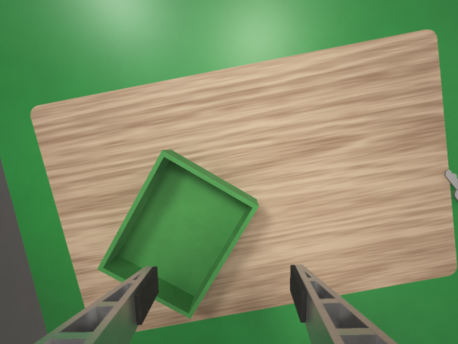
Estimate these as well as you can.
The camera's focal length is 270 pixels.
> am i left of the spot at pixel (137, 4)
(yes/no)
No
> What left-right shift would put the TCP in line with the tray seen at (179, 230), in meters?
Left: 0.049 meters
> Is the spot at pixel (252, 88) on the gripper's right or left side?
Right
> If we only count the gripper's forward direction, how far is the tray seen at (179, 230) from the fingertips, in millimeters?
108 millimeters
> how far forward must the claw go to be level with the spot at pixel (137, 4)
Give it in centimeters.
11.8 centimeters
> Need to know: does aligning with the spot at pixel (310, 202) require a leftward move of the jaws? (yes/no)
No
